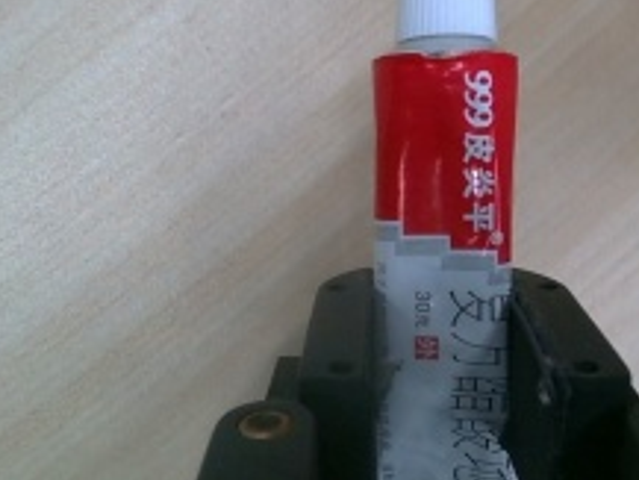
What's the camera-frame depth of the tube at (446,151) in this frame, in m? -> 0.092 m
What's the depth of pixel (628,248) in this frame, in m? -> 0.144 m
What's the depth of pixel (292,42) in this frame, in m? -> 0.131 m
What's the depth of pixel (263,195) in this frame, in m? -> 0.132 m
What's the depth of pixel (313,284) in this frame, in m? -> 0.134 m
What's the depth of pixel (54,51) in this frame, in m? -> 0.125 m
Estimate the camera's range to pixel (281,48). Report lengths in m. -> 0.131 m
